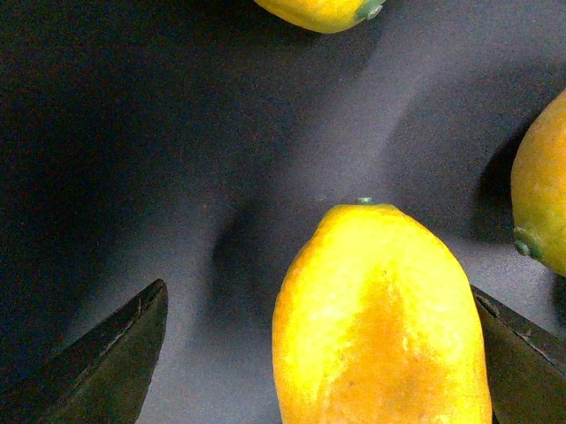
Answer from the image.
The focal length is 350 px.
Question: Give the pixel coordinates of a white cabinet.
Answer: No white cabinet in view

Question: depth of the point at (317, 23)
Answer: 9.5 centimeters

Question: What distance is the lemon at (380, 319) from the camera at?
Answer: 7.5 centimeters

